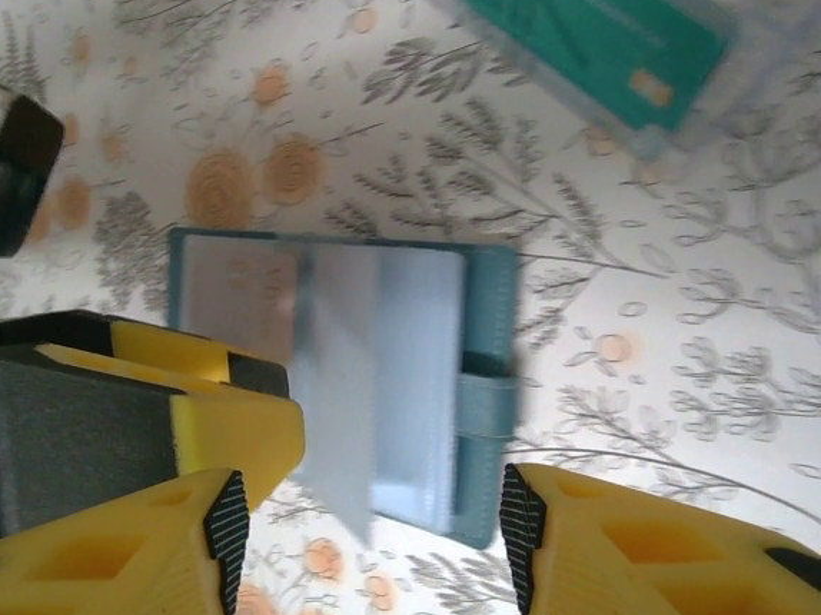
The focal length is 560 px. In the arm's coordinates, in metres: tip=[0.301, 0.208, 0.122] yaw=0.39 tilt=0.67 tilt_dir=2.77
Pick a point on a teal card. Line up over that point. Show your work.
Teal card: at (587, 29)
Spot straight below the gripper: (532, 384)
Error right in the image ≈ 0.025 m
Error up in the image ≈ 0.100 m
Image right, in the arm's axes = (cos(yaw), sin(yaw)) = (cos(0.39), sin(0.39)) = (0.925, 0.380)
Image up, in the arm's axes = (-sin(yaw), cos(yaw)) = (-0.380, 0.925)
Move = error right * image right + error up * image up = 0.025 * (0.925, 0.380) + 0.100 * (-0.380, 0.925) = (-0.015, 0.102) m
Target = tip + move = (0.301, 0.208) + (-0.015, 0.102) = (0.286, 0.310) m
Length of the move = sqrt((-0.015)^2 + 0.102^2) = 0.103 m
Lined up before the move (within 0.02 m)? 0.103 >= 0.02, so no
